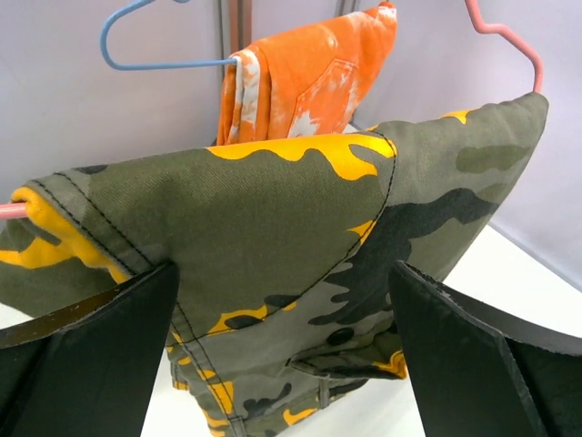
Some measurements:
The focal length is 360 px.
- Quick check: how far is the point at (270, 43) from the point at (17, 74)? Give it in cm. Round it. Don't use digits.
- thirty centimetres
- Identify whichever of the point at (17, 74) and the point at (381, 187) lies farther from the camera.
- the point at (17, 74)
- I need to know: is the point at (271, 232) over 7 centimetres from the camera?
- yes
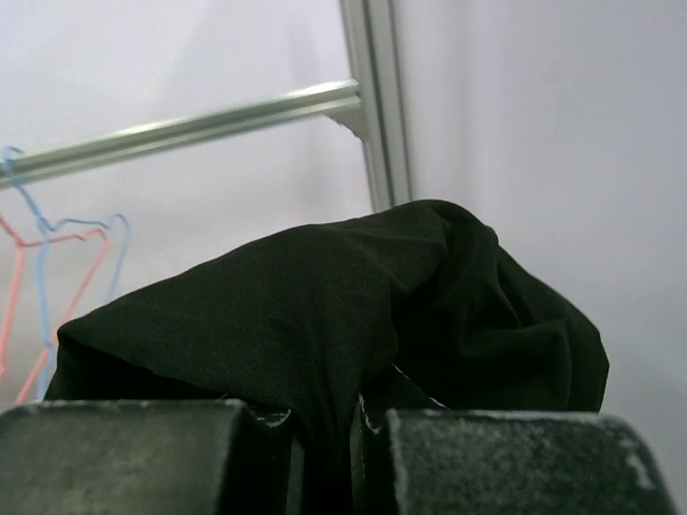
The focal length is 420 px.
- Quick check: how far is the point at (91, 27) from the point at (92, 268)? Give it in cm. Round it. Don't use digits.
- forty-two centimetres
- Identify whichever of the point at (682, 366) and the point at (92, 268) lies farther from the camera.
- the point at (92, 268)
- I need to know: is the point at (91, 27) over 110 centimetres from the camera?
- no
